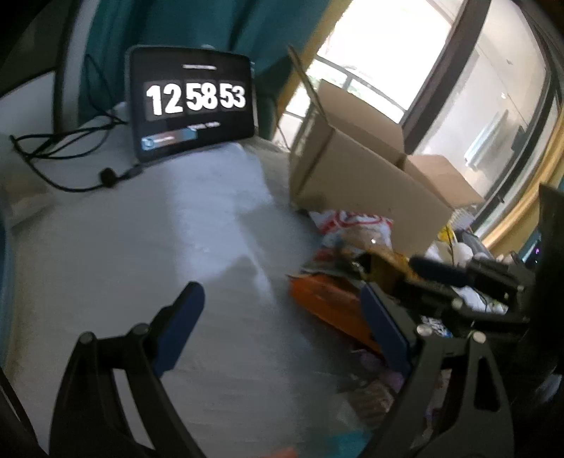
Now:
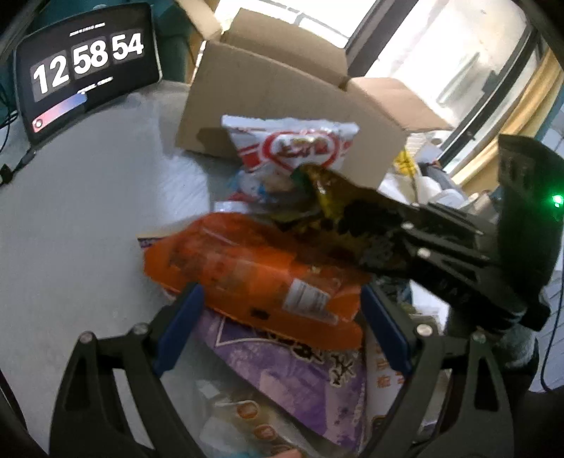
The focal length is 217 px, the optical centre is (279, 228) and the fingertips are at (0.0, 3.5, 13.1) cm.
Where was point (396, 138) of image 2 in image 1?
[443, 214]
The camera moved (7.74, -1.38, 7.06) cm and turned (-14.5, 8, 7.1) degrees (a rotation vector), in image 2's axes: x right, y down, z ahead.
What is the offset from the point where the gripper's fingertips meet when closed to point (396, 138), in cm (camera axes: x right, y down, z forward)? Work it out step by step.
Match in image 1: (443, 214)
Lens distortion: too large to triangulate
Depth ≈ 23.3 cm
Right of the camera ≈ 15.0 cm
Down from the camera ≈ -11.6 cm
Offset = (right, down, depth) − fingertips = (15.0, -11.6, 23.3) − (0.0, 3.5, 13.1) = (15.0, -15.1, 10.2) cm
Would closing now pinch that exact spot? no
